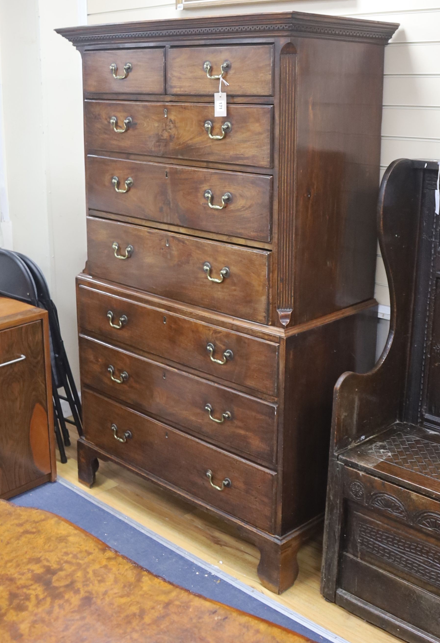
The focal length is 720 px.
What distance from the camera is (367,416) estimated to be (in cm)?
223

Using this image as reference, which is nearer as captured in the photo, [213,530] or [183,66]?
[183,66]

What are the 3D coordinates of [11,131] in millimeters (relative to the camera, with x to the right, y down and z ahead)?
(-983, -900, 3419)

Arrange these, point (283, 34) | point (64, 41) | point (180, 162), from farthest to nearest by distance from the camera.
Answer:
point (64, 41)
point (180, 162)
point (283, 34)

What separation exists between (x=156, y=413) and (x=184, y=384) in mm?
214

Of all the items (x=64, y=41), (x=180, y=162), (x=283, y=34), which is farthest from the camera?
(x=64, y=41)

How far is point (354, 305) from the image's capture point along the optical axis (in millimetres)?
2362

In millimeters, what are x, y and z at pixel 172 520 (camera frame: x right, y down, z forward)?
(-179, 749, 2719)

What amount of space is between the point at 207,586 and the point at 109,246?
3.97 ft

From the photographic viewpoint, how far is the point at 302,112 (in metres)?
1.97

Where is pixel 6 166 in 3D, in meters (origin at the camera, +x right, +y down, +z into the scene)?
(-1.03, -0.75, 3.49)

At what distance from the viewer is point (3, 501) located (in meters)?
1.49

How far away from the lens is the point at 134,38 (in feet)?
7.49

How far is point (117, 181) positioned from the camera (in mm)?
2479

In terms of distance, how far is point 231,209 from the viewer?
213 centimetres

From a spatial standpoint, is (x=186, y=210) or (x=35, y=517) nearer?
(x=35, y=517)

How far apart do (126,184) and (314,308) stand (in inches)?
30.7

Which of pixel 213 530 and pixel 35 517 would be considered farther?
pixel 213 530

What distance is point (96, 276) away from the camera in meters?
2.68

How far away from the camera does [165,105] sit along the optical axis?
2244 mm

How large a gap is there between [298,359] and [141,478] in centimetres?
97

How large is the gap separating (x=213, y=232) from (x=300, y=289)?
0.32 metres

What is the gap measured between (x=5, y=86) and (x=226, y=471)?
216cm
